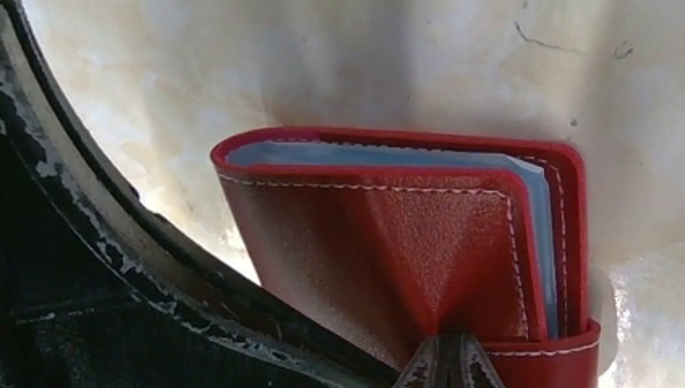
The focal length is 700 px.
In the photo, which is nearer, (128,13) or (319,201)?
(319,201)

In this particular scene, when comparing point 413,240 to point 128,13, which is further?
point 128,13

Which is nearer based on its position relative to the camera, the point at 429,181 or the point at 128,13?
the point at 429,181

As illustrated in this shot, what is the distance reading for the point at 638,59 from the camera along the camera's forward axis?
0.368 feet

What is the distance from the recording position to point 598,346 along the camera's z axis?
0.456 ft

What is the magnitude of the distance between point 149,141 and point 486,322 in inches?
4.00

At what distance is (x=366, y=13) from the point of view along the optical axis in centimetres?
13.8

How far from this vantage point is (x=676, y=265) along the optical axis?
12.5cm

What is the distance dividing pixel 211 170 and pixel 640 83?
0.358 feet

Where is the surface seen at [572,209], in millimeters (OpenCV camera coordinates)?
(44, 3, 128)

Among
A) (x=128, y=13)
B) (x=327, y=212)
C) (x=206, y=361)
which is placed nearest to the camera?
(x=206, y=361)

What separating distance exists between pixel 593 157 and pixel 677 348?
0.045 metres

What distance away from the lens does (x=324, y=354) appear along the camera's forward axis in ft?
0.438

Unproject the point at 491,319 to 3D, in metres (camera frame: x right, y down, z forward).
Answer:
(0.030, 0.025, 0.137)

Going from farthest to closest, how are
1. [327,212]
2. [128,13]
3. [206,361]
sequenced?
[128,13], [327,212], [206,361]

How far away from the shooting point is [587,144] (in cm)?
12.4

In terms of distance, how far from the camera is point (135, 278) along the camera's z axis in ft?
0.344

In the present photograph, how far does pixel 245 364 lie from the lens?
0.128 meters

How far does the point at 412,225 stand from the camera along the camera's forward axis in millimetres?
135

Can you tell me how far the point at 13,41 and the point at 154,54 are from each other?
0.082 metres

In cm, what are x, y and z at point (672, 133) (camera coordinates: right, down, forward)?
(5.7, -1.1, 11.5)

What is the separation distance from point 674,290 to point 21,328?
0.364 ft
